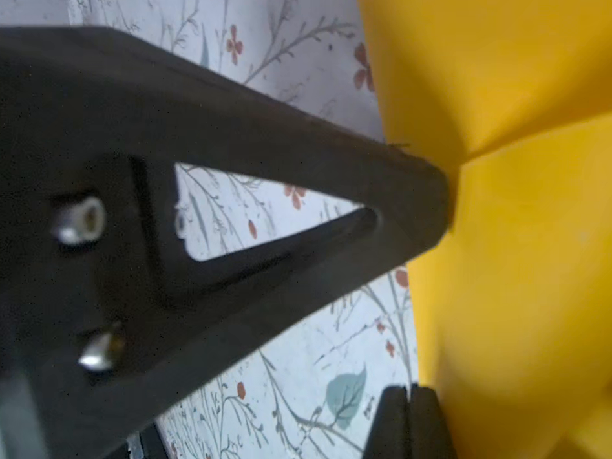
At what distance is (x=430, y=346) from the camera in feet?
0.333

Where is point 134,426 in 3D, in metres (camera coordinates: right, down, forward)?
(-0.027, 0.030, 0.087)

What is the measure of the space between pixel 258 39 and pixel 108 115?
10.0cm

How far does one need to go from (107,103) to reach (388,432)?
0.068 m

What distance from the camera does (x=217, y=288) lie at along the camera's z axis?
0.096 m

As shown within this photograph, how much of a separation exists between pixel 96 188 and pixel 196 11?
0.495ft

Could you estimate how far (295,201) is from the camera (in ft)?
0.501

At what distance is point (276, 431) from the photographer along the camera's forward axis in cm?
20.4

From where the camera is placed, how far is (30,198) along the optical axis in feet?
0.227

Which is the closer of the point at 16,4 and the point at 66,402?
the point at 66,402

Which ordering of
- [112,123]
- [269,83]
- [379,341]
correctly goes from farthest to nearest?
1. [269,83]
2. [379,341]
3. [112,123]

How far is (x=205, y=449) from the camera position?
30.5 centimetres

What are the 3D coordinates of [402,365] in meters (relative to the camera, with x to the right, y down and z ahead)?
(0.027, 0.034, 0.119)

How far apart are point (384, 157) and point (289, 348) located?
0.114 m

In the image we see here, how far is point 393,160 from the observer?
0.264 feet

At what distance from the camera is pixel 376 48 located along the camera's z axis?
0.322ft

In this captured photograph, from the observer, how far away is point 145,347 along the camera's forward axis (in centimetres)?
8.8

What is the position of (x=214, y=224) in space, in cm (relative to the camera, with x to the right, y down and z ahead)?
(-4.0, -0.4, 22.5)

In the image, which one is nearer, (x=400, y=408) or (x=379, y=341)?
(x=400, y=408)

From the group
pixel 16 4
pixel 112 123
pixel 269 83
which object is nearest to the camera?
pixel 112 123

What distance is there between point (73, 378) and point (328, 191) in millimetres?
47
